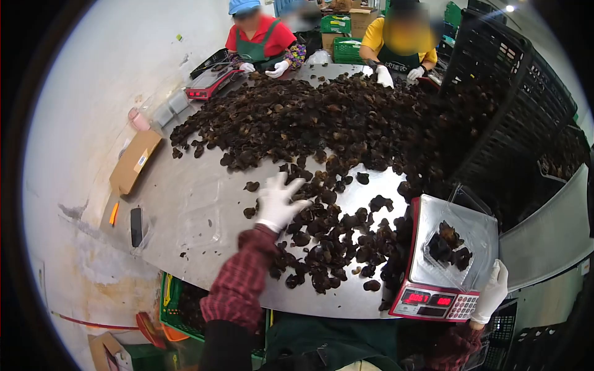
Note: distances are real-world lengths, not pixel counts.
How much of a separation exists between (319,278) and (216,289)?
25.0 cm

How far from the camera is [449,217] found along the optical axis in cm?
38.4

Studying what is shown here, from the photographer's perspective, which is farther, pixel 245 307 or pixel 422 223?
pixel 422 223

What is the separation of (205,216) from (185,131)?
1.721 ft

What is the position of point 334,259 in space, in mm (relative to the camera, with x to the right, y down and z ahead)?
(51, 161, 456)

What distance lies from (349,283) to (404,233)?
19.6 cm

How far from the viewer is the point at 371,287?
0.424m

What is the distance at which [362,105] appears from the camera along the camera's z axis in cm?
60.9

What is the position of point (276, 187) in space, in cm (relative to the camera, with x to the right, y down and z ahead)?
(-9.3, -1.9, 46.9)

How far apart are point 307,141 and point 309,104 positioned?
0.143 metres

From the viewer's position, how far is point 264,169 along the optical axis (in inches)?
25.54

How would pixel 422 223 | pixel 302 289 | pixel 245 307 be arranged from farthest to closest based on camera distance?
1. pixel 302 289
2. pixel 422 223
3. pixel 245 307

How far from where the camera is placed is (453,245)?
0.351m

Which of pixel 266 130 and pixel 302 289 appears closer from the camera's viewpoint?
pixel 302 289

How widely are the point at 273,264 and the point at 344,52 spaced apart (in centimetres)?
251.8

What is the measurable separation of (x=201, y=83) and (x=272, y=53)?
50.8 centimetres

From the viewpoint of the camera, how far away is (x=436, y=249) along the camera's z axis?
0.327m

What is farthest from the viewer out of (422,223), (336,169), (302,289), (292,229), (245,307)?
(336,169)

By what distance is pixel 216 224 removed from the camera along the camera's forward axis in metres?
0.542

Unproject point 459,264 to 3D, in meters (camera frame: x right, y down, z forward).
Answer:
(0.340, 0.162, 0.325)

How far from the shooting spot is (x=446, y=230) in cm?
34.2

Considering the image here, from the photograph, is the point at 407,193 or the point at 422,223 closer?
the point at 422,223

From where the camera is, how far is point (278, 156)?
63.3 centimetres
